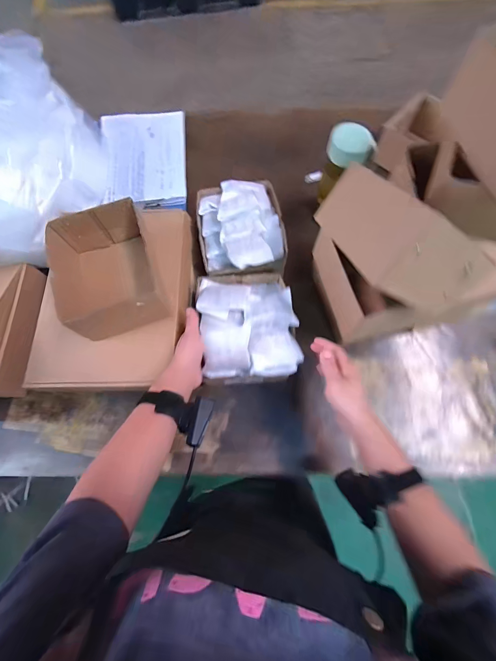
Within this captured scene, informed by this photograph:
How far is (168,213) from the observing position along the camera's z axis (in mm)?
586

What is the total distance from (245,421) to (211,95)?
1.97 meters

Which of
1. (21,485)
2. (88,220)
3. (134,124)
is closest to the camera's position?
(88,220)

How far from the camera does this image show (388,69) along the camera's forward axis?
5.917 ft

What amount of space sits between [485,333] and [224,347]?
507mm

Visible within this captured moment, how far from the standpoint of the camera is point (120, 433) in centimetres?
37.5

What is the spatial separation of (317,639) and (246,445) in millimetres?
353

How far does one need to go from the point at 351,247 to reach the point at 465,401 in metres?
0.40

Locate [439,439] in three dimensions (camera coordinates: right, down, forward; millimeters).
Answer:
(342, 195, 530)

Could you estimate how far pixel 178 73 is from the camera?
5.401ft

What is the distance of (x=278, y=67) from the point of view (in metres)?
1.79

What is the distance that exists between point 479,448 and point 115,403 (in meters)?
0.67

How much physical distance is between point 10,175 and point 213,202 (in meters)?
0.34

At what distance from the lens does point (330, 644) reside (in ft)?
0.64

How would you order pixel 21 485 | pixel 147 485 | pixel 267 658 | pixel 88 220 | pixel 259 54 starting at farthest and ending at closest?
1. pixel 259 54
2. pixel 21 485
3. pixel 88 220
4. pixel 147 485
5. pixel 267 658

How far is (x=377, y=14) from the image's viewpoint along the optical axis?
1759 millimetres

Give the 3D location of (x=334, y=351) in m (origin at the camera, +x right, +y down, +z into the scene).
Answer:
(0.132, 0.032, 0.452)

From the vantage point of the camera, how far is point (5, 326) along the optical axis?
53.6 centimetres

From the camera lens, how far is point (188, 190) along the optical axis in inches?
27.61

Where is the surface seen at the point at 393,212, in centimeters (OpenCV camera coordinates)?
(15.7, -12.8, 32.0)

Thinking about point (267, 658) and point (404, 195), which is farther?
point (404, 195)

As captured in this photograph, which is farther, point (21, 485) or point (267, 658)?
point (21, 485)

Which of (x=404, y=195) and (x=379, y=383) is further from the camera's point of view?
(x=379, y=383)
